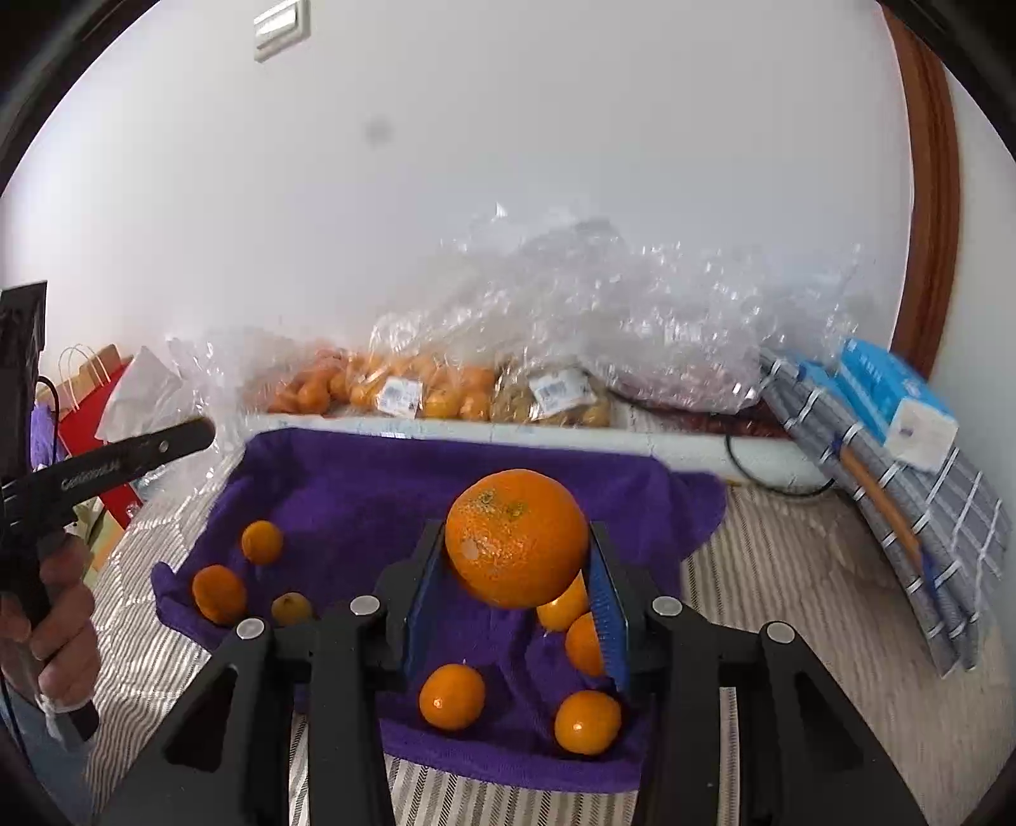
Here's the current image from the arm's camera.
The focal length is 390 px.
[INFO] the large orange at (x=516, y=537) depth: 9.6 centimeters
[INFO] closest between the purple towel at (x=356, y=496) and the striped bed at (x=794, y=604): the striped bed
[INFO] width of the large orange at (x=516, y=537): 3.8 centimeters
